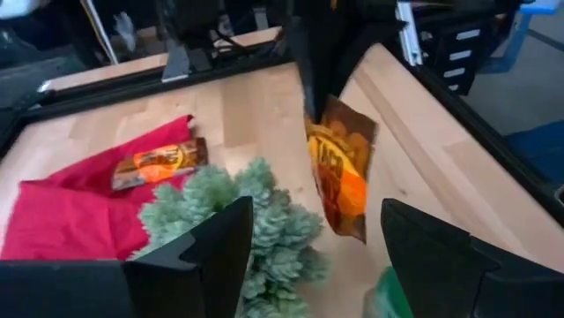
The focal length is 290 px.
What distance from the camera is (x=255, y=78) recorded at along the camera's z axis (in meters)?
0.55

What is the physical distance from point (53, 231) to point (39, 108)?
0.39 meters

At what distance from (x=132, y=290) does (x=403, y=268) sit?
0.08 metres

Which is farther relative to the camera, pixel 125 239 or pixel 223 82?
pixel 223 82

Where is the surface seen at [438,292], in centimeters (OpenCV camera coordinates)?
(3.9, 3.3, 7.1)

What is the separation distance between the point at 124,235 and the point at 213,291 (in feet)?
0.95

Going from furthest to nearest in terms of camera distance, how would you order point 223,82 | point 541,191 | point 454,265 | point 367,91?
point 223,82 > point 367,91 > point 541,191 > point 454,265

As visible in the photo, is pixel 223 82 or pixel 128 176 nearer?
pixel 128 176

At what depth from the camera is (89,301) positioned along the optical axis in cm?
3.6

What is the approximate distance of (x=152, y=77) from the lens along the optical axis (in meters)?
0.59

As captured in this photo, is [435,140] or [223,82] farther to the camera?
[223,82]

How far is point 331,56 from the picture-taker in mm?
173

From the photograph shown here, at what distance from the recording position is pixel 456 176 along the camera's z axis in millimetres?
334

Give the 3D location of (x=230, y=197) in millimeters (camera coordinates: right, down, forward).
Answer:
(-38, 25, 201)

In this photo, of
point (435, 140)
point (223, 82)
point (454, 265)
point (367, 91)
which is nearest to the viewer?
point (454, 265)

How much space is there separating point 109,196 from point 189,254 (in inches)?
14.64

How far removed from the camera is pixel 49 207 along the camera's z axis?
1.056ft

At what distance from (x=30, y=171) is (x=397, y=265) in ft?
1.89

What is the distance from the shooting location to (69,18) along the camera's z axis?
5.864ft

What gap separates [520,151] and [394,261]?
0.35 metres

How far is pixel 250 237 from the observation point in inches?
3.90

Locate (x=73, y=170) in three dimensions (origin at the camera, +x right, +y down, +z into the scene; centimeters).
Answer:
(-28.1, 1.2, 37.6)

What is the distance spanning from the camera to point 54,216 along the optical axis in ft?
1.04
